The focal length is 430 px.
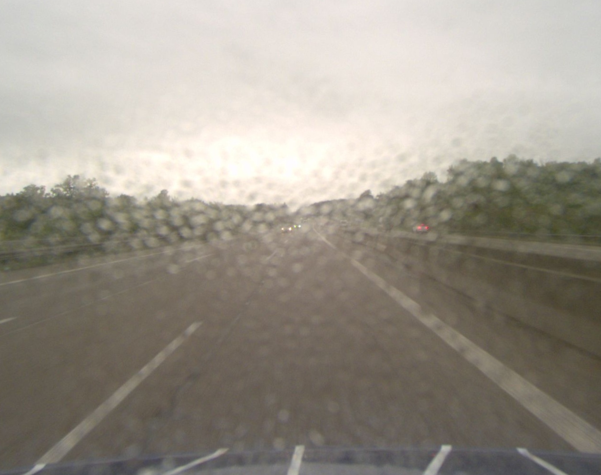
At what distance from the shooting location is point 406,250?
1540 centimetres

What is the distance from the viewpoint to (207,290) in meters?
11.4

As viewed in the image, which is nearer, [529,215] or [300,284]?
[300,284]

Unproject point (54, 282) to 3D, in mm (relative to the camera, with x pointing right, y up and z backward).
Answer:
(-8082, -1468, -14201)

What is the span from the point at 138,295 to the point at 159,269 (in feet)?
21.3

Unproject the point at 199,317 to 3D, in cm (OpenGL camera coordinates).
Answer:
(-187, -146, -799)

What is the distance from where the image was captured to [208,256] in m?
23.6

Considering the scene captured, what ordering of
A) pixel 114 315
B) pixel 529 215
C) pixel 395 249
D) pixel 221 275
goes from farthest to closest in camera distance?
pixel 529 215, pixel 395 249, pixel 221 275, pixel 114 315

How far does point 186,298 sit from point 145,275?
5.99m

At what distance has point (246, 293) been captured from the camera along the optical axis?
10.6 m

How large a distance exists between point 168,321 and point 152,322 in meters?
0.27

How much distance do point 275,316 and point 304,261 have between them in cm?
1108

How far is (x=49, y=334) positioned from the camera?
7132 mm

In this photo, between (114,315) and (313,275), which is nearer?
(114,315)

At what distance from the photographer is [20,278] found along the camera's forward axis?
51.8 ft

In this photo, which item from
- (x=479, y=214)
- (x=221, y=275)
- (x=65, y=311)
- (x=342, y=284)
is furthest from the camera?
(x=479, y=214)

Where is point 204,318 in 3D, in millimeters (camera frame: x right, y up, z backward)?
(-1760, -1472, -7930)

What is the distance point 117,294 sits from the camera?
11.3 m

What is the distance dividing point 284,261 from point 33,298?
32.7 ft

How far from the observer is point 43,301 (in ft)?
34.8

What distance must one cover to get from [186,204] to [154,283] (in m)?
51.2

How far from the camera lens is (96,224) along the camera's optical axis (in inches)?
2149

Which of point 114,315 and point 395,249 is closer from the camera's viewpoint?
point 114,315
